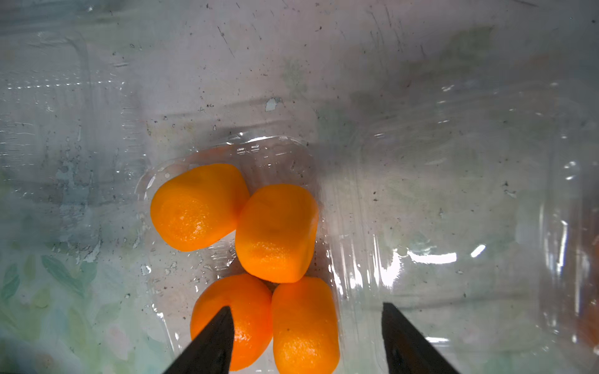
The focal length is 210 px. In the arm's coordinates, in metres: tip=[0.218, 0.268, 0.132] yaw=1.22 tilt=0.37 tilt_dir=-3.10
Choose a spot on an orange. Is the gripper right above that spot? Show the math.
Orange: at (196, 207)
Going straight down, the gripper lands at: (320, 230)
Offset right in the picture: about -0.083 m
Offset up in the picture: about 0.034 m
Picture right, in the arm's axes = (cos(yaw), sin(yaw)) = (cos(1.22), sin(1.22)) = (0.344, 0.939)
Picture up, in the arm's axes = (-sin(yaw), cos(yaw)) = (-0.939, 0.344)
Move = offset right * picture right + offset up * picture up = -0.083 * (0.344, 0.939) + 0.034 * (-0.939, 0.344) = (-0.060, -0.066) m
Goal = tip + move = (0.218, 0.268) + (-0.060, -0.066) = (0.158, 0.202) m
Distance to move = sqrt((-0.060)^2 + (-0.066)^2) = 0.089 m
Lined up (within 0.02 m)? 0.089 >= 0.02, so no
